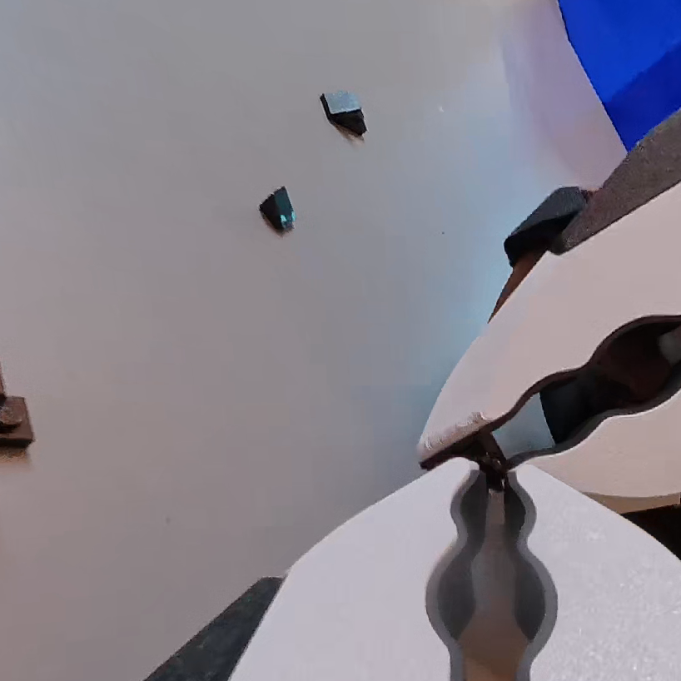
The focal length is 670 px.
Is the camera more than 70 cm away from pixel <484, 253>? Write 1 for yes and 0 for no.

0

Is the camera more than 40 cm away from pixel <494, 634>? Write 1 for yes and 0 for no.

0

Is the camera more than 7.1 cm away from pixel <594, 482>? Write 1 for yes and 0 for no.

1

Is the camera more than 10 cm away from pixel <394, 58>? Write 1 for yes and 0 for no.

1

Is the camera more than 20 cm away from pixel <231, 661>? Write 1 for yes and 0 for no.

0

